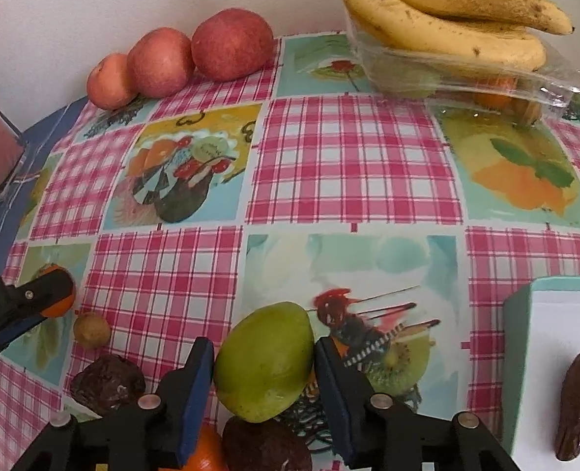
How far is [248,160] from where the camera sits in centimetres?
19.7

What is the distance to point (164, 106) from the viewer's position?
26.8 centimetres

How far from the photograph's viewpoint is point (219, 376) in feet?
0.330

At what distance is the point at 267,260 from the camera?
0.529ft

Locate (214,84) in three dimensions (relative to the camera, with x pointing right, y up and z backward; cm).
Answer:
(-7.2, 15.5, -27.1)

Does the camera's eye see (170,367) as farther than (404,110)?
No

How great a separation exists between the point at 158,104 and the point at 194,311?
0.763 ft

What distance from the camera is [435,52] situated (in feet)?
0.472

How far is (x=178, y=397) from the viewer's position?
2.81 inches

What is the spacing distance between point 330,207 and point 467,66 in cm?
13.1

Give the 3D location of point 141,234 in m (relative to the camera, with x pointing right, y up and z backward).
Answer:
(-0.101, 0.003, -0.189)

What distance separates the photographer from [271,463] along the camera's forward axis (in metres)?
0.092

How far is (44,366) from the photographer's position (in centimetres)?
15.8

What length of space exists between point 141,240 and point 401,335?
17.0cm

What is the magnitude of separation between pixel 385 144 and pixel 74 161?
30.2 cm

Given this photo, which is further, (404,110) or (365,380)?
(404,110)

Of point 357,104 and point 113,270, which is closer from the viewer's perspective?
point 113,270
